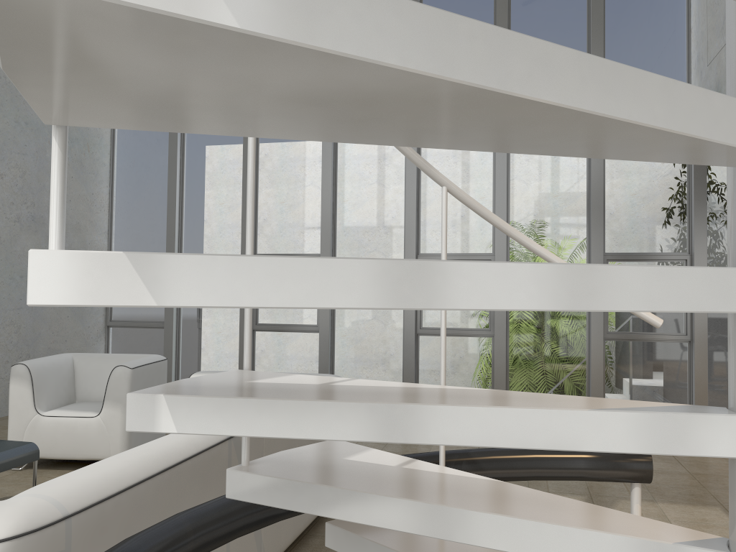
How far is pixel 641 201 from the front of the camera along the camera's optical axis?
6192 millimetres

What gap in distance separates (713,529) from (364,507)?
2.86 m

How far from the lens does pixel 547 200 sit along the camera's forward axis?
6392 millimetres

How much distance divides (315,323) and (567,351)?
8.58 ft

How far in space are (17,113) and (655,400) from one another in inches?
264

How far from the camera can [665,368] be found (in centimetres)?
609

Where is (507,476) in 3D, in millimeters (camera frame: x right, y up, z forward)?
(416, -599, 1906)

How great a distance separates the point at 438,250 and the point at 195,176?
2.93 meters

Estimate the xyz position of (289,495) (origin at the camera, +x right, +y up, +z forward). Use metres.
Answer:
(-0.15, -0.43, 1.23)

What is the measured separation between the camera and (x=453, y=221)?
6.60 metres

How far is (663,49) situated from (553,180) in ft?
5.33

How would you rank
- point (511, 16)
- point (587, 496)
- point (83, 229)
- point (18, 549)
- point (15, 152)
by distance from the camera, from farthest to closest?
point (83, 229) → point (511, 16) → point (15, 152) → point (587, 496) → point (18, 549)

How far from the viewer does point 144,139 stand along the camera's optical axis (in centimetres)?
745

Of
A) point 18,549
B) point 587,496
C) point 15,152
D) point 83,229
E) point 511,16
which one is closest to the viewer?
point 18,549

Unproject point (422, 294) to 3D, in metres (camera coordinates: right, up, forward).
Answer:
(0.06, -0.02, 0.75)

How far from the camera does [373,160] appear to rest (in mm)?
6819

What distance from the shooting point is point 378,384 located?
1139mm

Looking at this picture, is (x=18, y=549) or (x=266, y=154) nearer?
(x=18, y=549)

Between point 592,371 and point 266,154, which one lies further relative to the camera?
point 266,154

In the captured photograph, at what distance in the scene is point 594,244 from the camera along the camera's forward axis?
243 inches

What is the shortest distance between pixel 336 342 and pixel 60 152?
618cm

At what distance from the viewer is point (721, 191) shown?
603 cm

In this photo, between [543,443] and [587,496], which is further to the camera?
[587,496]
